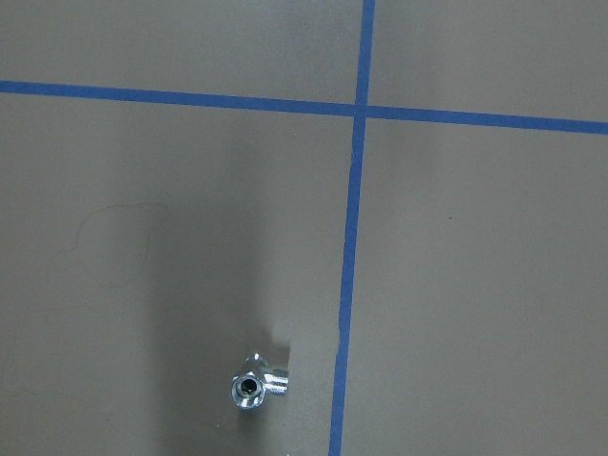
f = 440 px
> Guess how far the spot at (372, 120) is from the lens. Use mm.
approx. 375 millimetres
> How far is the spot at (151, 307) located from the spot at (40, 308) in mm?
approx. 94 millimetres
> The spot at (40, 308) — depth in mm?
approx. 378 millimetres
> How far away does the spot at (151, 307) sit from the point where this was shot in mm?
approx. 378 millimetres
> Camera distance of the spot at (418, 267) in mm?
approx. 377 millimetres
